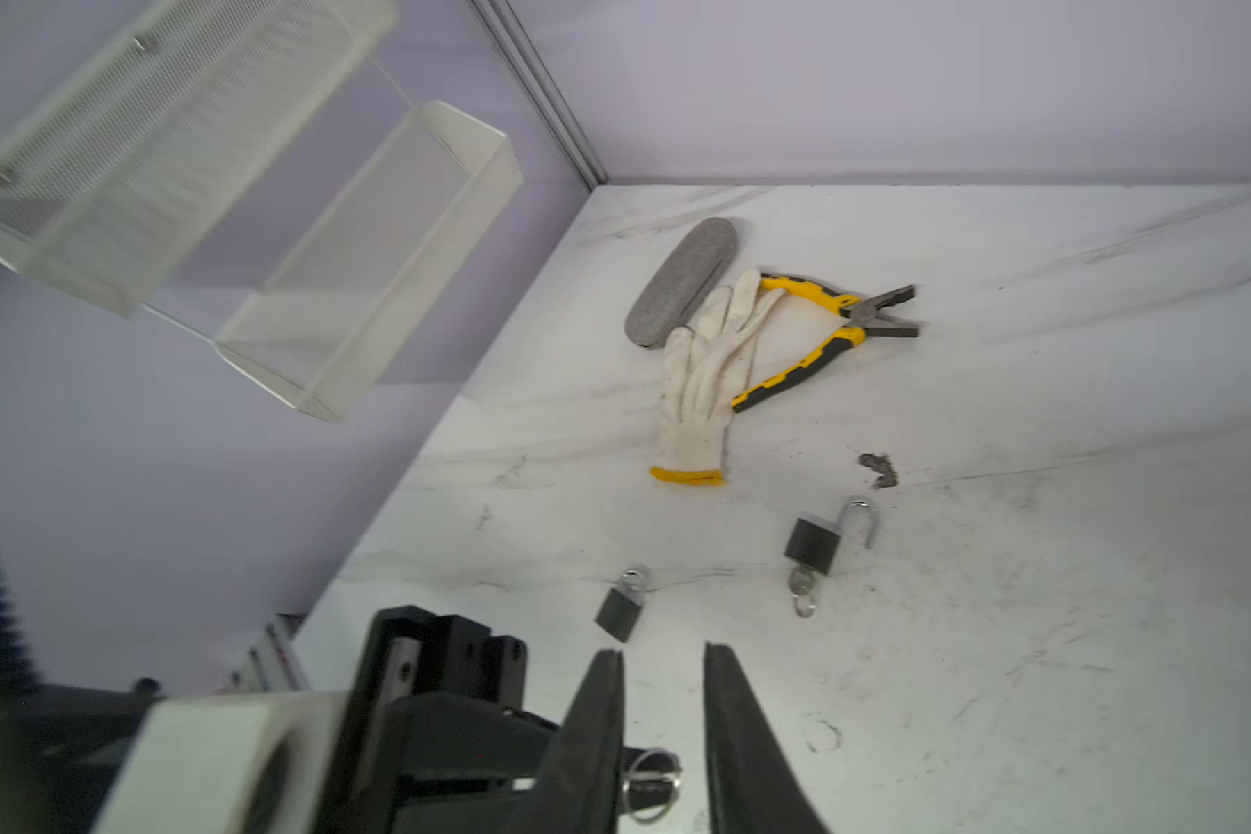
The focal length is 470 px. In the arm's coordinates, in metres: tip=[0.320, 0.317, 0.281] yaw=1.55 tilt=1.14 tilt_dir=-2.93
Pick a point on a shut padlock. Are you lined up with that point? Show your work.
Shut padlock: pixel (621, 611)
Where the gripper would land, going straight down: (851, 727)
Gap right in the image ~ -0.158 m
Gap up in the image ~ 0.078 m
Image right, in the arm's axes = (cos(yaw), sin(yaw)) = (cos(1.55), sin(1.55)) = (0.021, 1.000)
Image up, in the arm's axes = (-sin(yaw), cos(yaw)) = (-1.000, 0.021)
Move = gap right * image right + gap up * image up = -0.158 * (0.021, 1.000) + 0.078 * (-1.000, 0.021) = (-0.081, -0.156) m
New position = tip + move = (0.320, 0.317) + (-0.081, -0.156) = (0.239, 0.161) m
Distance to move = sqrt((-0.081)**2 + (-0.156)**2) = 0.176 m
Lined up (within 0.02 m)? 0.176 >= 0.02, so no
